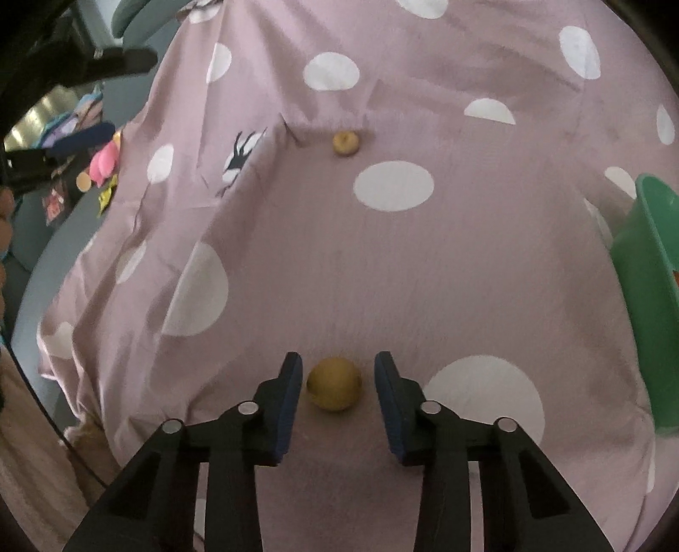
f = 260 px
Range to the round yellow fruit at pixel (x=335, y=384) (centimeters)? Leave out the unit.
10.9

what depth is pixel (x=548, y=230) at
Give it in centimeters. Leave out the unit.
14.4

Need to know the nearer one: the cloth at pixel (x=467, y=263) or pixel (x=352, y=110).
cloth at pixel (x=467, y=263)

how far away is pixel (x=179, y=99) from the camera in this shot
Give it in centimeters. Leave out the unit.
27.8

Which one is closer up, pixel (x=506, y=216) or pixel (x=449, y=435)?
pixel (x=449, y=435)

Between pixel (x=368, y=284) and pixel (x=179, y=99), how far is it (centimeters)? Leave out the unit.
42.6

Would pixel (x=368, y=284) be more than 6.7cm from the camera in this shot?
yes

